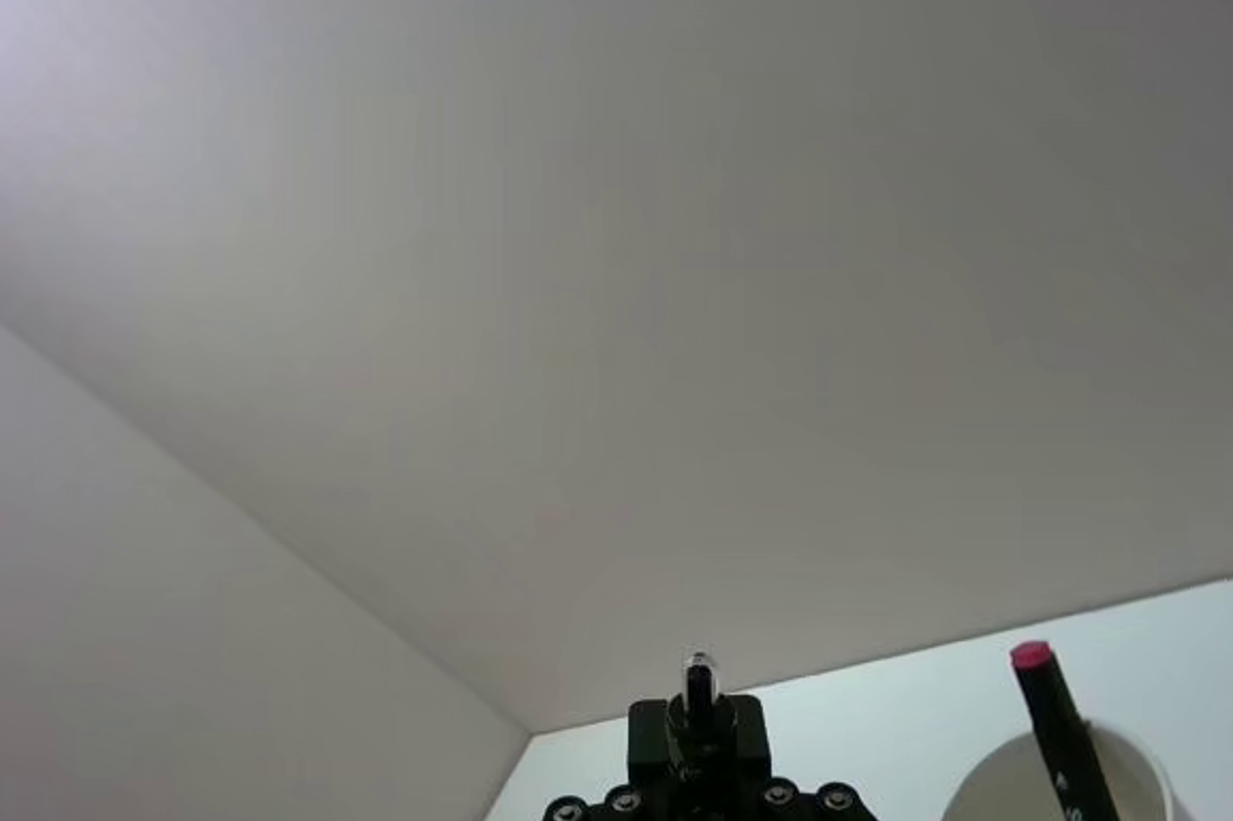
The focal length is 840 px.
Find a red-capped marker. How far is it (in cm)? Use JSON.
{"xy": [1069, 779], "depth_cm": 27.7}
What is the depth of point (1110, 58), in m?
0.305
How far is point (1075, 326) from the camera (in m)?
0.388
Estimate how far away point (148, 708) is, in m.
0.751
